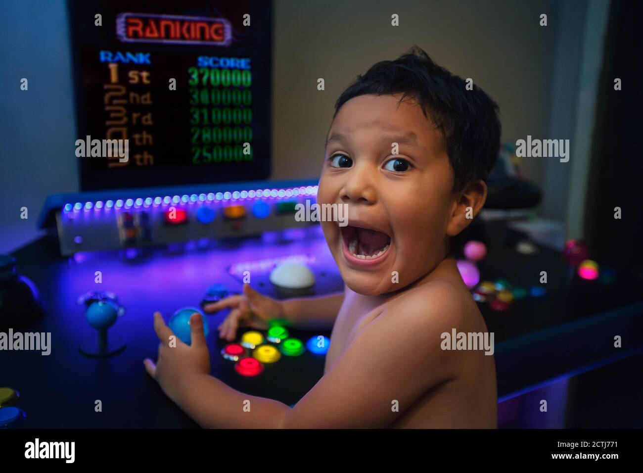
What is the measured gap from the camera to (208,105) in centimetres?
124

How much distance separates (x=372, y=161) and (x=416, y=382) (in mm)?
243

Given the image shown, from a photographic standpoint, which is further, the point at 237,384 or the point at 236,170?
the point at 236,170

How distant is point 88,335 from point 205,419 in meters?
0.30

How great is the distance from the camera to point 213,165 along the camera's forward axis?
4.18ft

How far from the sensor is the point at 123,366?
0.72 m

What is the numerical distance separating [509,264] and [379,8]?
74 cm

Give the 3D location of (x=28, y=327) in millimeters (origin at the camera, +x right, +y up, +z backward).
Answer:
(-463, -143, -817)

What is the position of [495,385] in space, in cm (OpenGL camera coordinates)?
(22, -19, -66)

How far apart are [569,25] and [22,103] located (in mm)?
1656

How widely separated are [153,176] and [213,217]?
173mm

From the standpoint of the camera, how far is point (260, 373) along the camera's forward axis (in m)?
0.71

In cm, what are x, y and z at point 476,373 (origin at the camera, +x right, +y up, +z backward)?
(18, -16, -60)

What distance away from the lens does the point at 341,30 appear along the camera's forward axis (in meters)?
1.41

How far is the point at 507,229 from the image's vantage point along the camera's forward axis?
4.83 ft

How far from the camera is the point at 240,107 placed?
128cm

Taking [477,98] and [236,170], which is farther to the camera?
[236,170]

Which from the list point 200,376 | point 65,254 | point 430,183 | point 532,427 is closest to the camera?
point 430,183

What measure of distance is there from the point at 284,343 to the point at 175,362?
18 centimetres

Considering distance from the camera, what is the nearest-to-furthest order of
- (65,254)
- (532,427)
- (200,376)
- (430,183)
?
(430,183)
(200,376)
(532,427)
(65,254)

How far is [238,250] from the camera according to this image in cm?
123

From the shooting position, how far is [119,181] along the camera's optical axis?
119 cm
